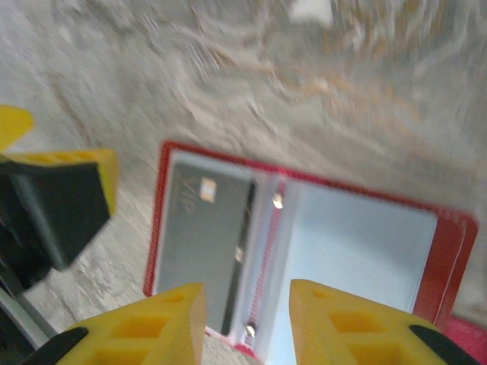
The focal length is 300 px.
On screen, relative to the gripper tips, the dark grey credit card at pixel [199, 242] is higher.
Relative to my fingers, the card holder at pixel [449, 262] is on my right.
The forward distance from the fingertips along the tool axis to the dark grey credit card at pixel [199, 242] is 0.075 m.
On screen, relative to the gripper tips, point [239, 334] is lower.
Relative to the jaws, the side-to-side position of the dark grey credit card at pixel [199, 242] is 0.027 m left.
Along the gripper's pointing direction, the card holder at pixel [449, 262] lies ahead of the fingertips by 0.021 m.
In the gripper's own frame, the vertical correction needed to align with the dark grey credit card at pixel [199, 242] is 0.035 m down.
